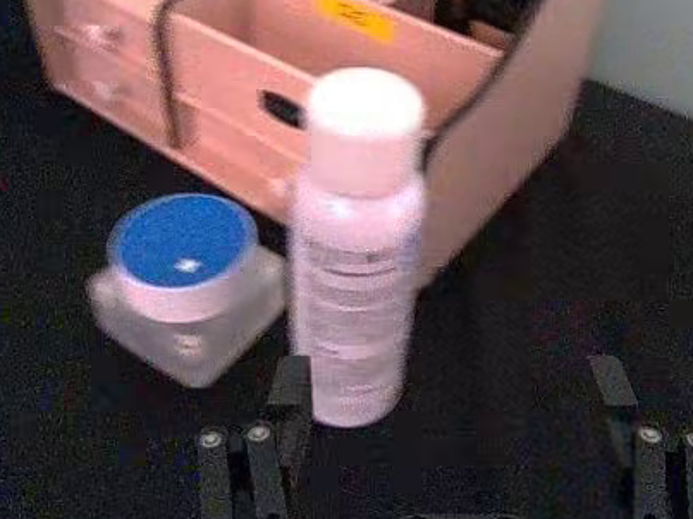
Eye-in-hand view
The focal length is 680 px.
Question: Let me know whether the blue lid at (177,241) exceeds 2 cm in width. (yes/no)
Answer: yes

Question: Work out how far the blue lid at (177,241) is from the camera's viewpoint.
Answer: The camera is 26.7 cm from the blue lid at (177,241).

